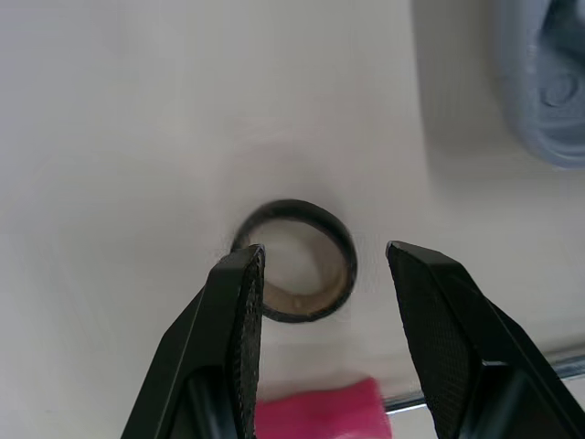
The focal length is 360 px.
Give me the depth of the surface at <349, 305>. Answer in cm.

11.3cm

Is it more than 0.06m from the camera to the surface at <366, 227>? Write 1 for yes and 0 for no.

1

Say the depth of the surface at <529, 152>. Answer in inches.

3.6in

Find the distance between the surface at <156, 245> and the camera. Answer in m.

0.117m

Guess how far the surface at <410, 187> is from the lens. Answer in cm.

10.3cm

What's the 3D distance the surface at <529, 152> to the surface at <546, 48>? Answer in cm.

2.4cm

